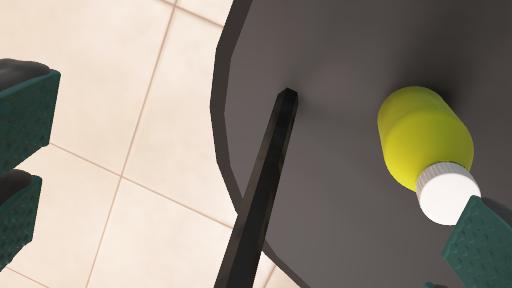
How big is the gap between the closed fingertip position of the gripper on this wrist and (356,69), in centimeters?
27.5

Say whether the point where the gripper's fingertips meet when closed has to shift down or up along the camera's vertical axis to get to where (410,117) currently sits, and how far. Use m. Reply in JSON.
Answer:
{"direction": "up", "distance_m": 0.037}

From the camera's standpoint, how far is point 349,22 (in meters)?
0.36

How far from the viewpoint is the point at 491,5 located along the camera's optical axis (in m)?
0.34

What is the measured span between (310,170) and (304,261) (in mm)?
95

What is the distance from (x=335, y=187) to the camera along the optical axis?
0.41m

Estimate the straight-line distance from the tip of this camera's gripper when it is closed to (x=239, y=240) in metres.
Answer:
0.13

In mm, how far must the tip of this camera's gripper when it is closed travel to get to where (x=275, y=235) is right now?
320

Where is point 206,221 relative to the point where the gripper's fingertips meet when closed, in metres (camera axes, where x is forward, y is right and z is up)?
(0.696, -0.088, -0.120)

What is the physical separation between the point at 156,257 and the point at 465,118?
2.168ft

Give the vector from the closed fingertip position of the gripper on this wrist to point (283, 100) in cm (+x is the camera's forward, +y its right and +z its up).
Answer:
(24.7, 2.5, 5.6)

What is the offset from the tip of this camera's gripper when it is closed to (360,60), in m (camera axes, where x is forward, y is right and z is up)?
(0.245, 0.088, 0.089)

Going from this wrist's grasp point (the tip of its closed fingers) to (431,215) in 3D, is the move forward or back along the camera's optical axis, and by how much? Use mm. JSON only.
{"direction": "forward", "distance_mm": 107}

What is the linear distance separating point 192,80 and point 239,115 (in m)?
0.36

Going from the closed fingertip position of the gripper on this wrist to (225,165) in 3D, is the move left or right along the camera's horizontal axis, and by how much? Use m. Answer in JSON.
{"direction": "left", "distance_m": 0.027}

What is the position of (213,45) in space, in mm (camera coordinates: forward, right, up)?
(720, -67, 156)

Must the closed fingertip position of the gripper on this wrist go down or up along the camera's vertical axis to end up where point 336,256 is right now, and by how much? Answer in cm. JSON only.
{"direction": "down", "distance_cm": 8.7}

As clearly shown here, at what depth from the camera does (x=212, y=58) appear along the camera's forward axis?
727mm

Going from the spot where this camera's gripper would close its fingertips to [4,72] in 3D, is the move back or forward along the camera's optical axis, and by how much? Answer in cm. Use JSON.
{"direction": "back", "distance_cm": 3.0}

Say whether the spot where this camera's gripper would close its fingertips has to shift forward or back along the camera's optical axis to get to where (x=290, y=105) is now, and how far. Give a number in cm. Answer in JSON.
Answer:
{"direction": "forward", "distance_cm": 24.5}
